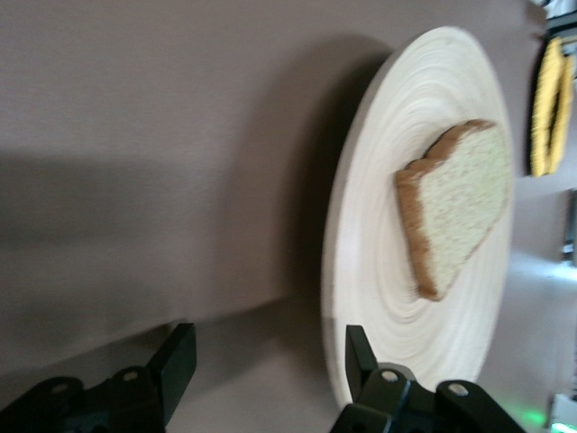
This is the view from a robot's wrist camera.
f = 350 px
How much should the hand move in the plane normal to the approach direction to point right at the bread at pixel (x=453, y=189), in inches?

Go 5.4 in right and 3.0 in up.

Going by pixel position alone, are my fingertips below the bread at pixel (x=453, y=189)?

Yes.

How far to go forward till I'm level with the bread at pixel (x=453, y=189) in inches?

Roughly 4.6 in.

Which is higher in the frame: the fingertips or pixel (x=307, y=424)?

The fingertips are higher in the frame.

